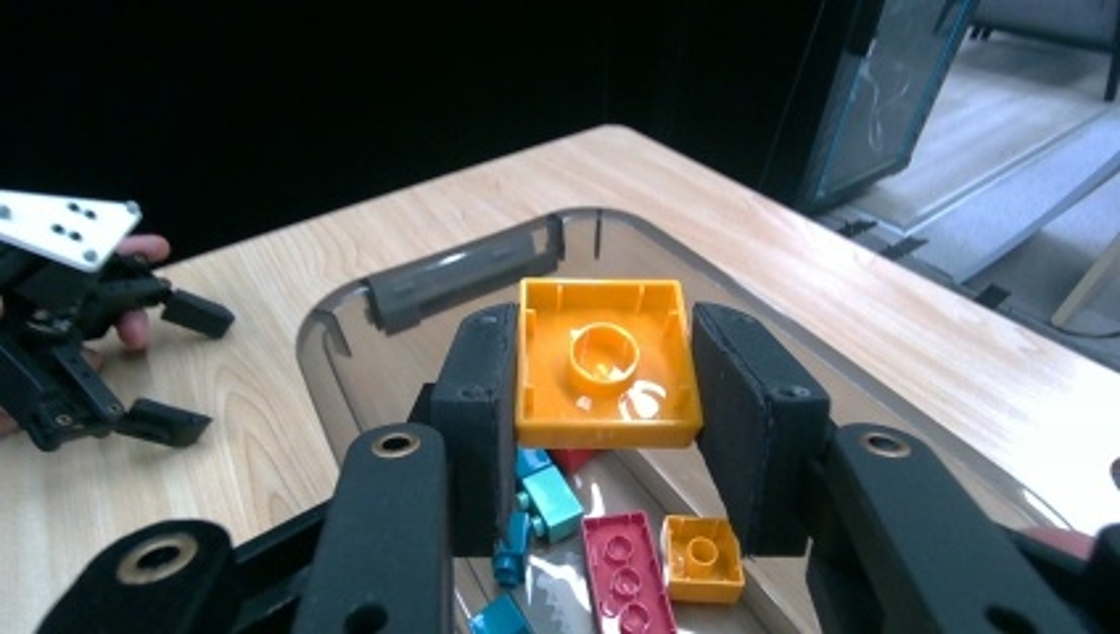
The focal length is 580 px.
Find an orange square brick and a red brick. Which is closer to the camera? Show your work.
Orange square brick: pixel (603, 360), depth ≈ 11.1 cm
Red brick: pixel (627, 571), depth ≈ 26.0 cm
Depths: 11.1 < 26.0
Answer: orange square brick
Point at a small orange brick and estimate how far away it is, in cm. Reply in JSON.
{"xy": [701, 556], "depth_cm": 26.2}
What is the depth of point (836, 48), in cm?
124.9
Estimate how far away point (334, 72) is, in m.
1.015
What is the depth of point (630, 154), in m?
0.612
